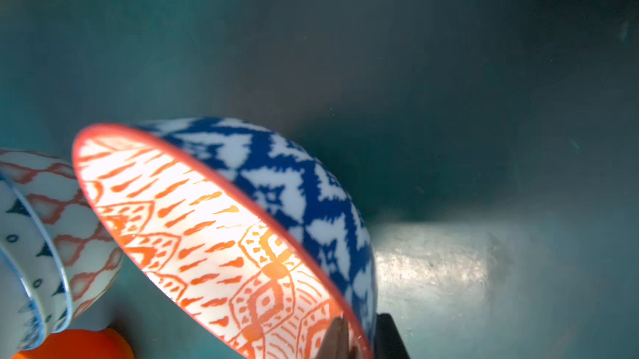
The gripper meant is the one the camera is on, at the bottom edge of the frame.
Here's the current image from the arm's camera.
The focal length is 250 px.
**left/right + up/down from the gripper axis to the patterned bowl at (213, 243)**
Left 76 mm, up 11 mm.

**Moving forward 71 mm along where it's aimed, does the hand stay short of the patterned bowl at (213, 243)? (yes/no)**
No.

